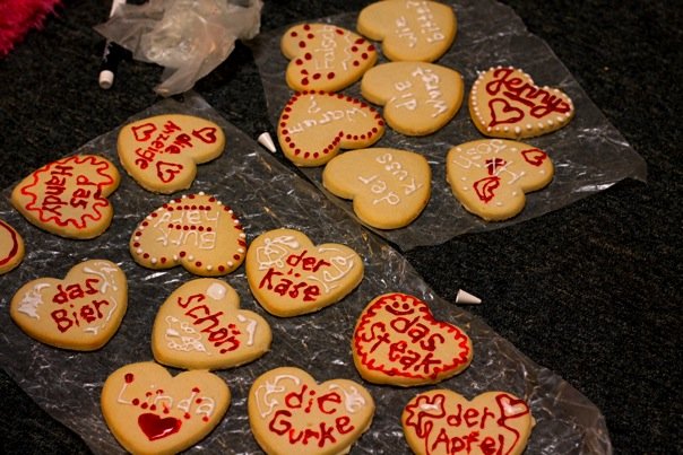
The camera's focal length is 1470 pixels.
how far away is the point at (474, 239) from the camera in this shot Its depth is about 103.8 centimeters.
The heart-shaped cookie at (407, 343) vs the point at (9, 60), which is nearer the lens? The heart-shaped cookie at (407, 343), by the look of it.
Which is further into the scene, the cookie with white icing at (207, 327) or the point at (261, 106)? The point at (261, 106) is farther.
